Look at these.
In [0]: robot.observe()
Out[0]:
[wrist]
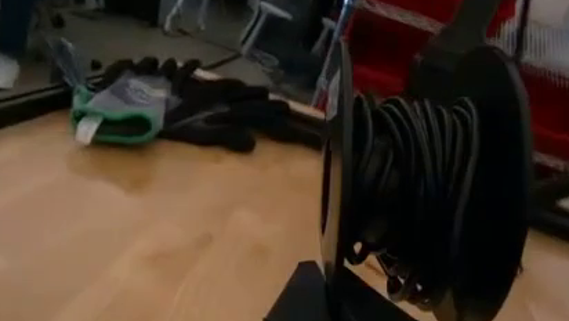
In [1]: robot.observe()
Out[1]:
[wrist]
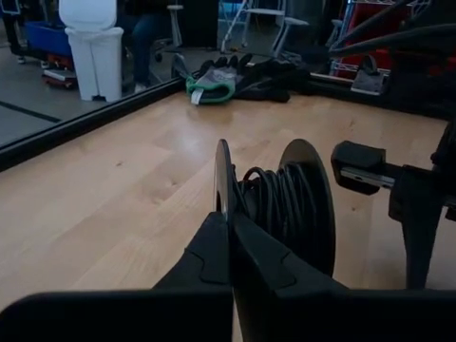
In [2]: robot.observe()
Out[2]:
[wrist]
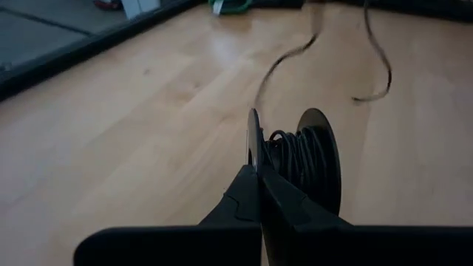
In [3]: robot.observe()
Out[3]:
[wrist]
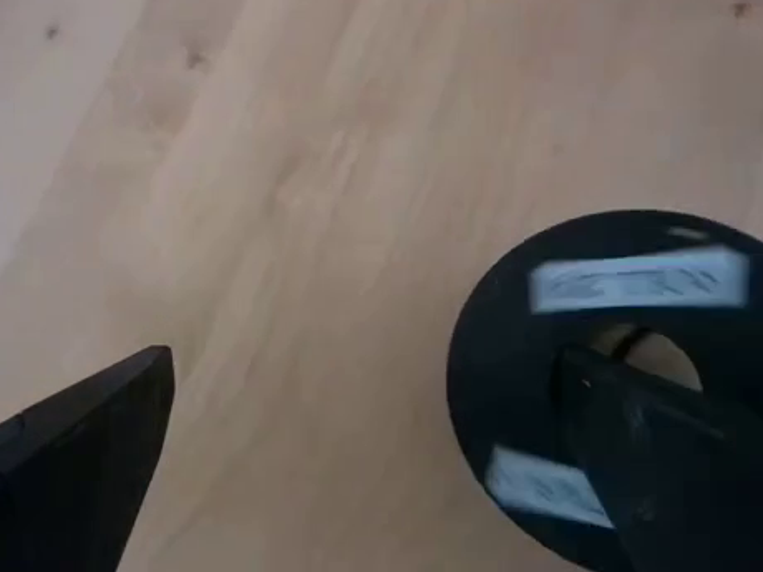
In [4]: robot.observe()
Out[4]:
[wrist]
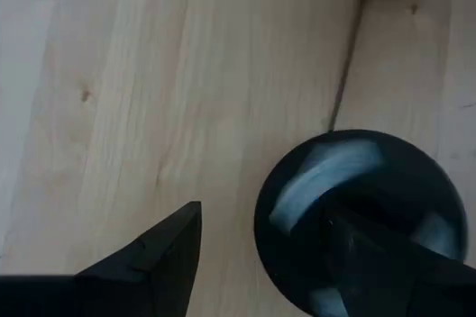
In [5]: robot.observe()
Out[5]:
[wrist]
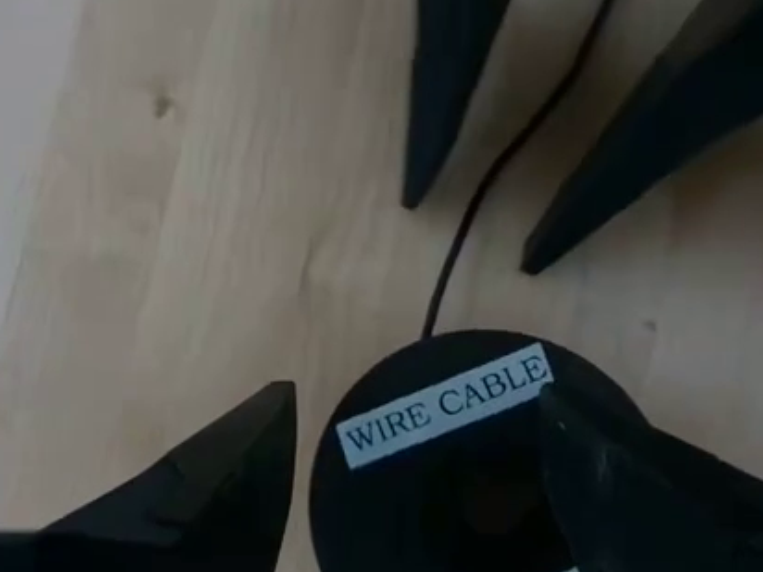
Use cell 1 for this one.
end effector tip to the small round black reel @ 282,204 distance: 3.0 cm
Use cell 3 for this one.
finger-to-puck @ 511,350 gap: 3.0 cm
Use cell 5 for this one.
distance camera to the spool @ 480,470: 11.8 cm
